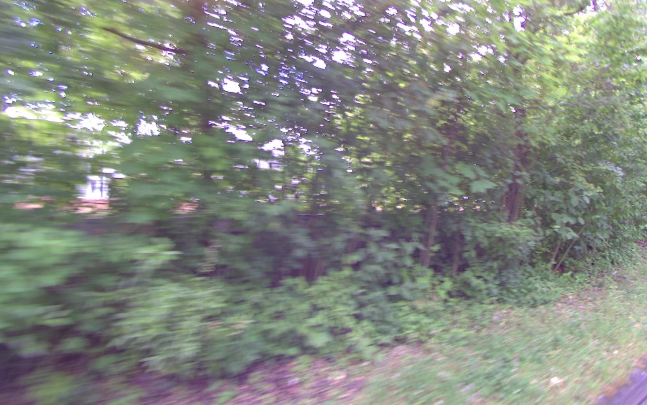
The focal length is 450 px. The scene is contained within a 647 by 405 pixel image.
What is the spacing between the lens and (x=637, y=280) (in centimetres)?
729

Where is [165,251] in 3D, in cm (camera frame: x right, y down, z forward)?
(-121, 36, 342)

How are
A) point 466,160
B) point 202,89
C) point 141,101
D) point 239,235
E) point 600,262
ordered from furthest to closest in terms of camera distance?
point 600,262 → point 466,160 → point 239,235 → point 202,89 → point 141,101

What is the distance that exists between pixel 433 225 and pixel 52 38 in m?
4.30

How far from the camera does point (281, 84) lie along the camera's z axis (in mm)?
3166

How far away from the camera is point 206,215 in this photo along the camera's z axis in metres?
3.15

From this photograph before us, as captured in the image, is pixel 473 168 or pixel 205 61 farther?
pixel 473 168

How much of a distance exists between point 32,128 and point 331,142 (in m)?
2.36

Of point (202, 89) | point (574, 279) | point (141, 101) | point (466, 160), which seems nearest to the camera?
point (141, 101)

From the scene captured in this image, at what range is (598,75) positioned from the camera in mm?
5807

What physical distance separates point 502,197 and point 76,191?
4.91 metres

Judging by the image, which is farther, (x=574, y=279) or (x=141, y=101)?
(x=574, y=279)

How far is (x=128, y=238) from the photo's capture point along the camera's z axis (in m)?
2.84

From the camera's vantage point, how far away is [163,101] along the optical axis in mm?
2926

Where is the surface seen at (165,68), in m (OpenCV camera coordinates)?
(-0.93, -0.76, 2.64)

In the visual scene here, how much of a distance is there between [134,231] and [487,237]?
4116mm

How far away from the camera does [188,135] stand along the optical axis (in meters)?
2.97

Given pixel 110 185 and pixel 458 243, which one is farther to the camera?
pixel 458 243

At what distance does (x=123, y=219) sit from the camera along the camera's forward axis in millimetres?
3048

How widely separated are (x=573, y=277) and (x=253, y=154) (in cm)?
638

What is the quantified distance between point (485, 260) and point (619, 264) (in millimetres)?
5537

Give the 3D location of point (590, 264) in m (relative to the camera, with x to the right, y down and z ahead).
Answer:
(4.96, 1.10, 8.33)

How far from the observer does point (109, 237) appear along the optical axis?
2750 mm
